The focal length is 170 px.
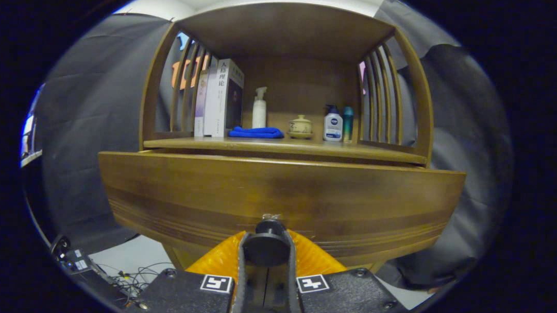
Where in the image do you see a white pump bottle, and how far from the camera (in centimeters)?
[259,108], 52.3 centimeters

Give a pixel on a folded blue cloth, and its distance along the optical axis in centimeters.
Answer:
(256, 132), 43.8 centimeters

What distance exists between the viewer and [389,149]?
338mm

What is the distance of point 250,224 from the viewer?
0.136m

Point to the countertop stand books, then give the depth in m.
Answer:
(219, 98), 0.411 m

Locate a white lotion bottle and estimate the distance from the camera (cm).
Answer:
(333, 124), 52.3 cm

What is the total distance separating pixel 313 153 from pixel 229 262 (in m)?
0.188

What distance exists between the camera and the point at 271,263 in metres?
0.094

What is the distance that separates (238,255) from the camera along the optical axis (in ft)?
0.284

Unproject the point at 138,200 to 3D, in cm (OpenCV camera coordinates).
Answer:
(-17.0, 5.8, 14.0)

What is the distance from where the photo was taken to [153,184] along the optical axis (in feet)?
0.448

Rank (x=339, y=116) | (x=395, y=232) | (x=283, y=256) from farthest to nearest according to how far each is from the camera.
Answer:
1. (x=339, y=116)
2. (x=395, y=232)
3. (x=283, y=256)

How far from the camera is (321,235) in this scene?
13.6cm

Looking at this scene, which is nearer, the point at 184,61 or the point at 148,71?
the point at 148,71

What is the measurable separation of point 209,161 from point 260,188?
0.049m

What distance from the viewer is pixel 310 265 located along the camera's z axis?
7.5cm

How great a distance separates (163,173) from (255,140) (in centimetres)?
18.4

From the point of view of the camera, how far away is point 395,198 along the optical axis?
13.0cm

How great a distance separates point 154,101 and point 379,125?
1.822 feet

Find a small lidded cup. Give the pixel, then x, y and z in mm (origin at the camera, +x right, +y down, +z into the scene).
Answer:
(300, 126), at (66, -105, 495)

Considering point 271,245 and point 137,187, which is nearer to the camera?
point 271,245

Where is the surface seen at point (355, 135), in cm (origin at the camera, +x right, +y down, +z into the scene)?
(27.8, -9.2, 55.1)
